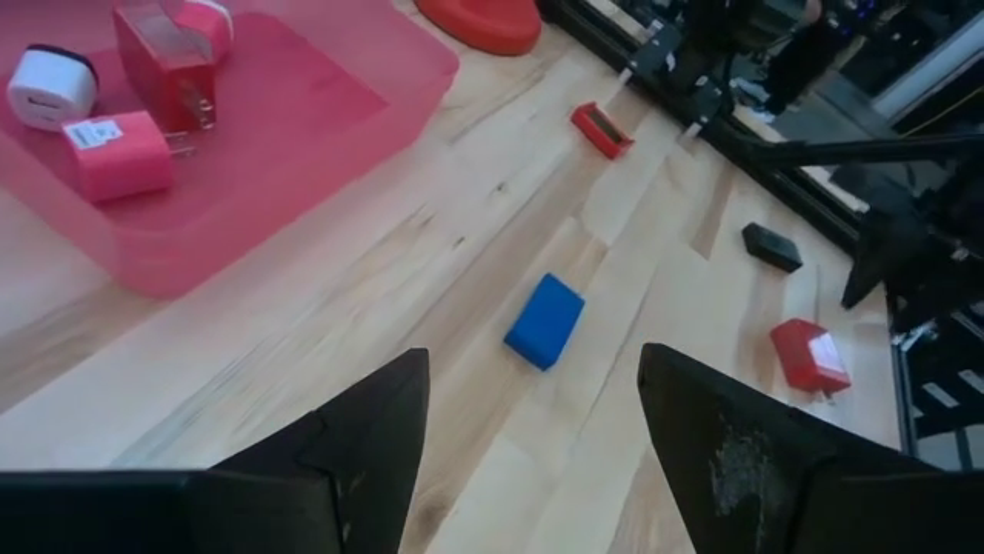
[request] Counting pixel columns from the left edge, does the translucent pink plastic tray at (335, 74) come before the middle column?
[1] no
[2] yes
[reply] [2]
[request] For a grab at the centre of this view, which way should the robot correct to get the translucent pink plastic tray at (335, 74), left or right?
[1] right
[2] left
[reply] [2]
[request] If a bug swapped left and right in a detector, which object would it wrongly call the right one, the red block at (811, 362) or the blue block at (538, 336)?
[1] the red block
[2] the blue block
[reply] [2]
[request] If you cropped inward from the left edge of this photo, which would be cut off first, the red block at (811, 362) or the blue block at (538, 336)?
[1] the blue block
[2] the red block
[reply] [1]
